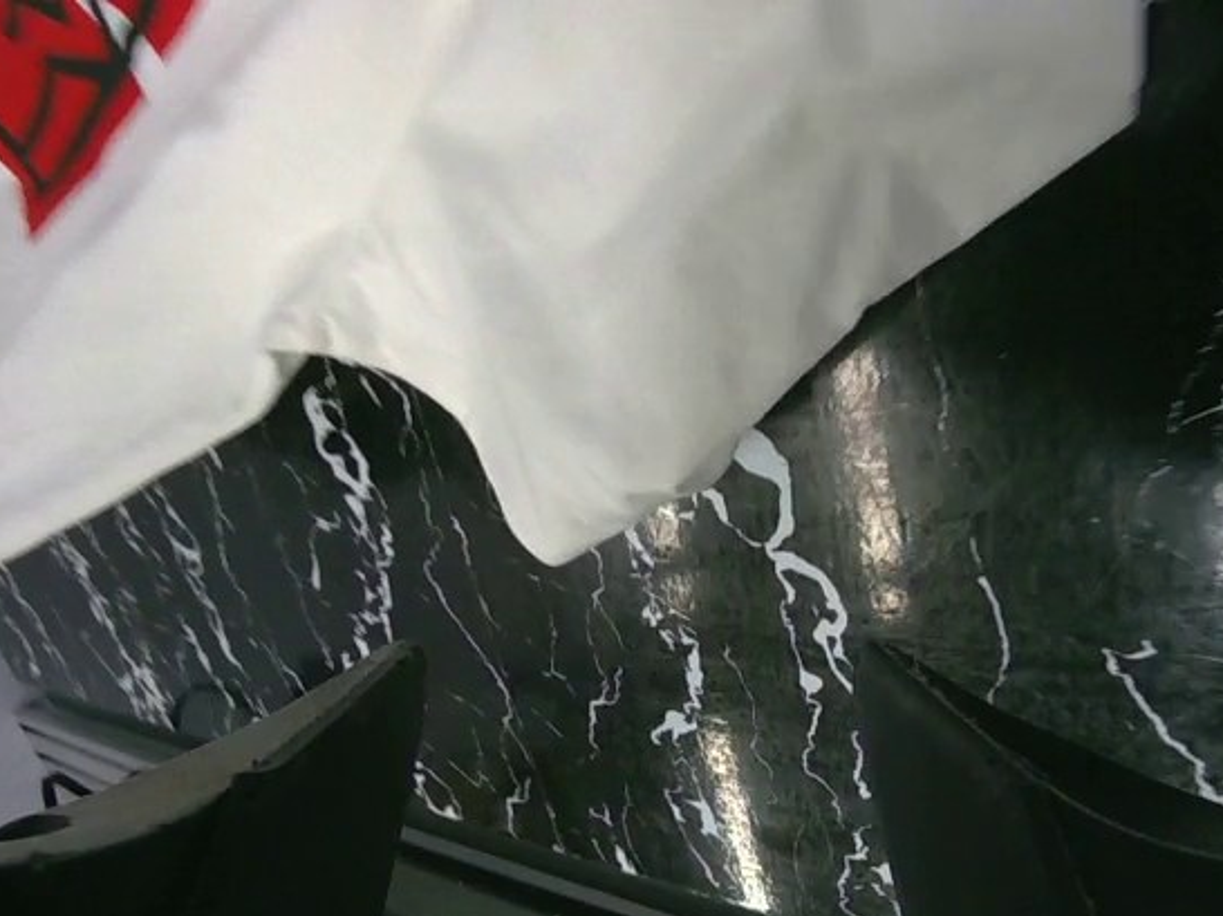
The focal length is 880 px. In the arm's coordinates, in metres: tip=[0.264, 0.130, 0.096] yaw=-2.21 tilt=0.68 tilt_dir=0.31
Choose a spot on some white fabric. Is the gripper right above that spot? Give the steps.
White fabric: pixel (596, 218)
Going straight down, the gripper lands at: (845, 475)
Gap right in the image ≈ -0.052 m
Gap up in the image ≈ 0.060 m
Image right, in the arm's axes = (cos(yaw), sin(yaw)) = (cos(-2.21), sin(-2.21)) = (-0.597, -0.803)
Image up, in the arm's axes = (-sin(yaw), cos(yaw)) = (0.803, -0.597)
Move = gap right × image right + gap up × image up = -0.052 × (-0.597, -0.803) + 0.060 × (0.803, -0.597) = (0.079, 0.006) m
Target = tip + move = (0.264, 0.130) + (0.079, 0.006) = (0.343, 0.136) m
Distance to move = √(0.079² + 0.006²) = 0.079 m
Lined up (within 0.02 m)? 0.079 ≥ 0.02, so no
